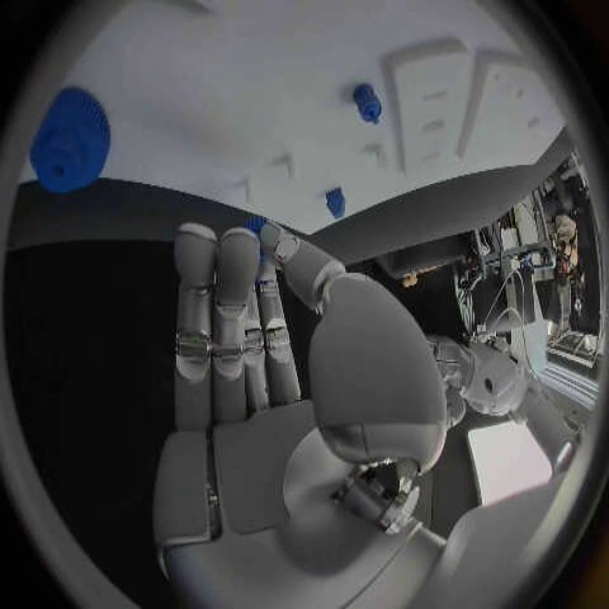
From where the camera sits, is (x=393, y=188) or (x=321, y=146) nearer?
(x=321, y=146)

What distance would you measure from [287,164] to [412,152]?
112 millimetres

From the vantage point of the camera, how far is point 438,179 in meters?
0.148

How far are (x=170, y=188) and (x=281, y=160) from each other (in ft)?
0.304

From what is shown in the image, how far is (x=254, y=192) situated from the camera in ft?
0.484

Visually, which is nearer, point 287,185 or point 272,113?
point 272,113

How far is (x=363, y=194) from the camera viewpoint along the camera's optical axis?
0.184 m

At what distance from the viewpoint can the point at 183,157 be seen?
0.278 feet

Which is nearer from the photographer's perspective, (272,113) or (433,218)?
(272,113)

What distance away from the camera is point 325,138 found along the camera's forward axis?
104 millimetres

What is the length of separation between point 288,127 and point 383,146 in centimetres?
8.2

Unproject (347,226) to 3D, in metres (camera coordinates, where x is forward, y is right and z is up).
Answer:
(0.289, 0.085, 0.111)

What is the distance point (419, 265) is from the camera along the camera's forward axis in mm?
1104

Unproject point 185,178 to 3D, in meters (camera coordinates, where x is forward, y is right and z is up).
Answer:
(0.102, -0.088, 0.078)

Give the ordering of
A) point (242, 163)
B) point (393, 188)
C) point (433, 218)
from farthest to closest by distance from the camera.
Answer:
point (433, 218)
point (393, 188)
point (242, 163)

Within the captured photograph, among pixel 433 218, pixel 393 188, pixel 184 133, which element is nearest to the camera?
pixel 184 133

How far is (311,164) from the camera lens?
0.128 m

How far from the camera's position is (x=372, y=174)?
5.84 inches

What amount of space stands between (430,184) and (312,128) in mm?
192

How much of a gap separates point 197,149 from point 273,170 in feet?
0.208

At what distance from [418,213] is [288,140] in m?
0.286

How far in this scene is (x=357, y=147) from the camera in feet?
0.372

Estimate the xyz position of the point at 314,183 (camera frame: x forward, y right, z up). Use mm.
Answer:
(154, 14, 96)
